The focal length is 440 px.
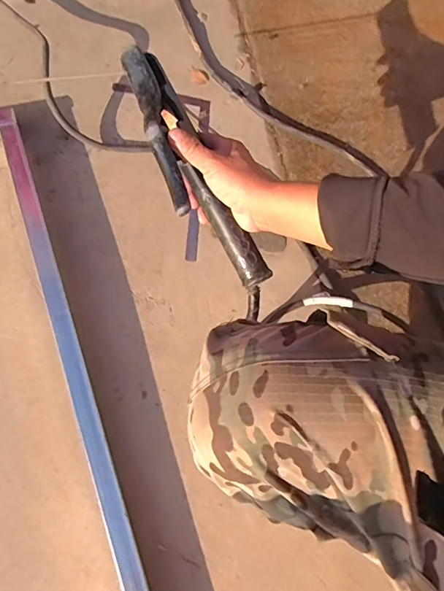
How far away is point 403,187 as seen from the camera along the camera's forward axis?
38.6 cm

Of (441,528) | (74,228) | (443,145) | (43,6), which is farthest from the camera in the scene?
(443,145)

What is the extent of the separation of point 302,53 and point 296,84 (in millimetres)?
80

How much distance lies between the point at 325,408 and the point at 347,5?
1.003 meters

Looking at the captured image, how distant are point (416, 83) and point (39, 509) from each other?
1.049m

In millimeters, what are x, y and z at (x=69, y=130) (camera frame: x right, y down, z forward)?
(-253, -275, 734)

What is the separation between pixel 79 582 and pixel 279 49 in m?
0.981

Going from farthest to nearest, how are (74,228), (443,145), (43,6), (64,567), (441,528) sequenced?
(443,145) > (43,6) > (74,228) > (64,567) > (441,528)

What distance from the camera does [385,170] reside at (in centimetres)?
86.9

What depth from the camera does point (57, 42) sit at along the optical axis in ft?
2.631

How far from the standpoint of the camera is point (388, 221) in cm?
38.8

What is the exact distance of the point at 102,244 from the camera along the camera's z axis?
71.7 centimetres

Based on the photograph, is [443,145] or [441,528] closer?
[441,528]

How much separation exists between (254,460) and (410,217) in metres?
0.238

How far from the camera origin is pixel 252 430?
1.044 feet

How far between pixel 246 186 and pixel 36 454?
46.0 cm

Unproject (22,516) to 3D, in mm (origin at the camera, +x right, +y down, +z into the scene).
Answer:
(-264, 292, 584)

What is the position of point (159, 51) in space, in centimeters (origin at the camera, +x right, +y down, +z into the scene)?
(-12.0, -46.8, 84.8)

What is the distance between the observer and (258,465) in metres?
0.321

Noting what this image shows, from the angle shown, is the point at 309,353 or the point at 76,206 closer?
the point at 309,353

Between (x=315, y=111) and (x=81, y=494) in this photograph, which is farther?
(x=315, y=111)

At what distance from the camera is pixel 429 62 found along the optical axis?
96.8 cm

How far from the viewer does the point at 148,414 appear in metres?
0.649
